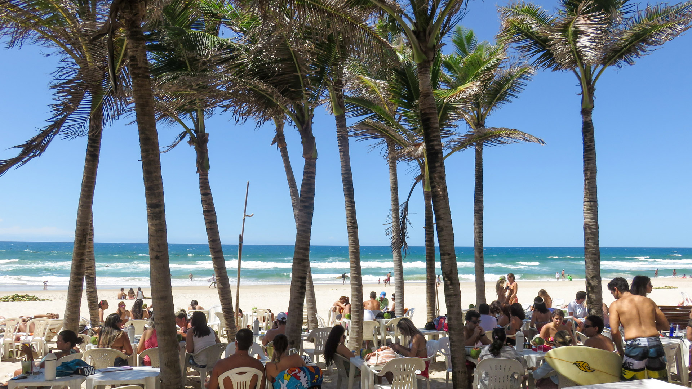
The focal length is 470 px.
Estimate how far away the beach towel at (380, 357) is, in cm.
574.2
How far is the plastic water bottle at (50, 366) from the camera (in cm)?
507.0
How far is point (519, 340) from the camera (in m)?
6.289
